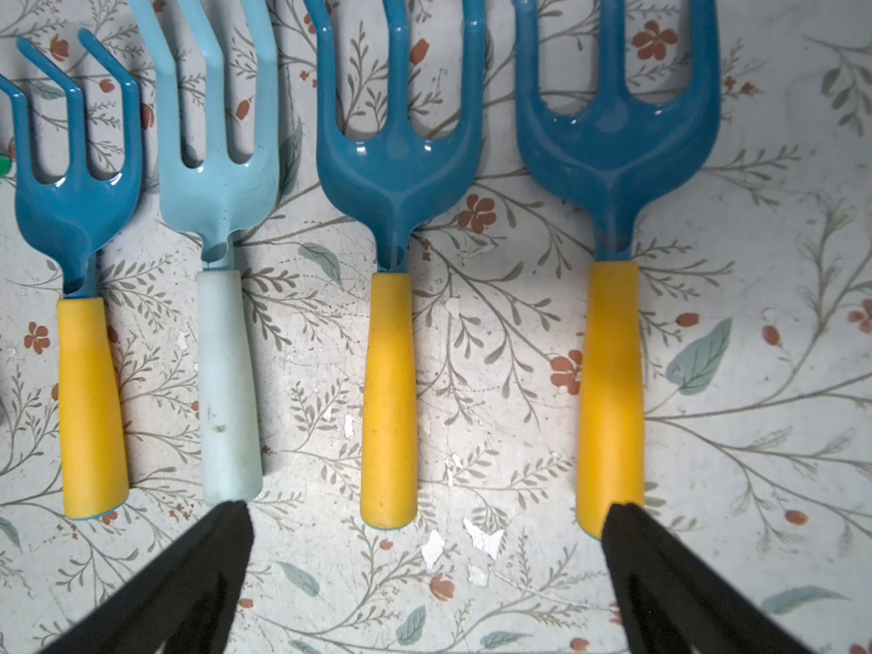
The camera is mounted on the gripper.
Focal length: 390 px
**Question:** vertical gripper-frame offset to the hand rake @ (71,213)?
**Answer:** Estimate: 3.9 centimeters up.

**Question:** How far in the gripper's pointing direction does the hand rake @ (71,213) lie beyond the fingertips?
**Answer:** The hand rake @ (71,213) is 13.1 centimeters ahead.

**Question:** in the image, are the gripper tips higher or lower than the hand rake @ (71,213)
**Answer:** In the image, the gripper tips appear lower than the hand rake @ (71,213).

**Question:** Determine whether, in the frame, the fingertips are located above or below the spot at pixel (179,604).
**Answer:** The fingertips appear above the spot at pixel (179,604) in the frame.

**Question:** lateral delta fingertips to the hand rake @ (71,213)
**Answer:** Looks like 18.5 centimeters left.

